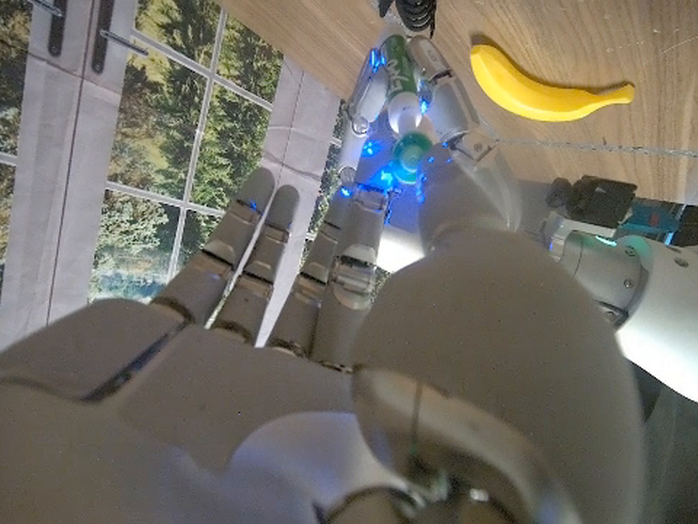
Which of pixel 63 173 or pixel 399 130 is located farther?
pixel 63 173

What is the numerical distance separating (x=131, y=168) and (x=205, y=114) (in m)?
0.142

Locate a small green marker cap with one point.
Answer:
(410,143)

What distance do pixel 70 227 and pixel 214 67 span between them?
1.037 feet

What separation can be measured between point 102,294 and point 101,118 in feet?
0.807

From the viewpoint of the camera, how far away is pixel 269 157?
0.617 meters

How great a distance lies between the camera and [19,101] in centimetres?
37.3

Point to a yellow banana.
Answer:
[550,96]

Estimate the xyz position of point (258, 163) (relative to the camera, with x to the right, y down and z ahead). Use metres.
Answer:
(-0.173, -0.171, 0.604)

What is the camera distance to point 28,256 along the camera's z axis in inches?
16.34

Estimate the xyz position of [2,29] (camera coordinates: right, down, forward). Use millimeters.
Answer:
(-406, -251, 350)

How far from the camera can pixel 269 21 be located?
489mm

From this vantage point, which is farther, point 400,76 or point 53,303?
point 53,303

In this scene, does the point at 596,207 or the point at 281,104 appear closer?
the point at 596,207

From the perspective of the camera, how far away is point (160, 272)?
0.538 m

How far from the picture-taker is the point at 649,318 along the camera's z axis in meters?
0.222

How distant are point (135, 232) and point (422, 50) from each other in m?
0.496

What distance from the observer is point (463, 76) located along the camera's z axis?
46.5 centimetres

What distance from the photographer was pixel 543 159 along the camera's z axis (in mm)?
631
